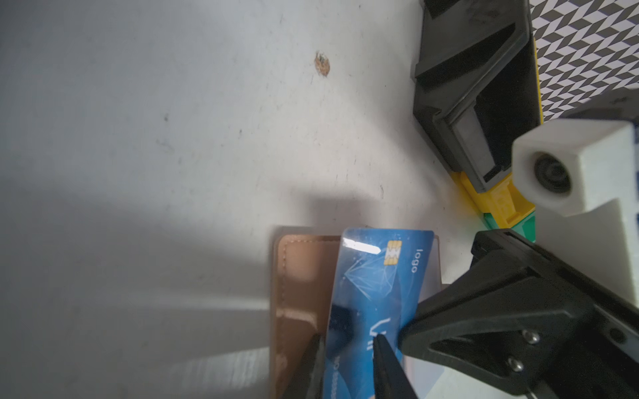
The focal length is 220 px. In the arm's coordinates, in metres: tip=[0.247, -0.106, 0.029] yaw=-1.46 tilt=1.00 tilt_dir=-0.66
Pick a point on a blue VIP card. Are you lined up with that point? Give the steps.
Blue VIP card: pixel (382, 259)
Going straight down, the gripper lands at: (336, 338)
Offset right in the image: about 0.012 m
Offset up in the image: about 0.031 m
Image right, in the arm's axes = (cos(yaw), sin(yaw)) = (cos(-1.46), sin(-1.46)) = (0.111, -0.994)
Image up, in the arm's axes = (-sin(yaw), cos(yaw)) = (0.994, 0.111)
Move = offset right * image right + offset up * image up = 0.012 * (0.111, -0.994) + 0.031 * (0.994, 0.111) = (0.032, -0.008) m
Goal = tip + move = (0.247, -0.106) + (0.032, -0.008) = (0.279, -0.114) m
Distance to move = sqrt(0.032^2 + (-0.008)^2) = 0.033 m
Lined up (within 0.02 m)? 0.033 >= 0.02, so no
